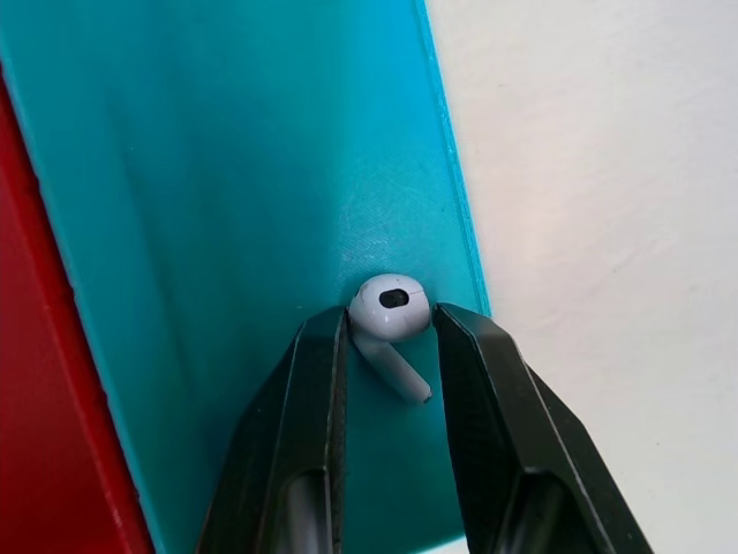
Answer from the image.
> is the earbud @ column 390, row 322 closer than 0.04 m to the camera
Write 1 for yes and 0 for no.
0
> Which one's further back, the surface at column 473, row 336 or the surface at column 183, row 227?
surface at column 183, row 227
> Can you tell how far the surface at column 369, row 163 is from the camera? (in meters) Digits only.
0.11
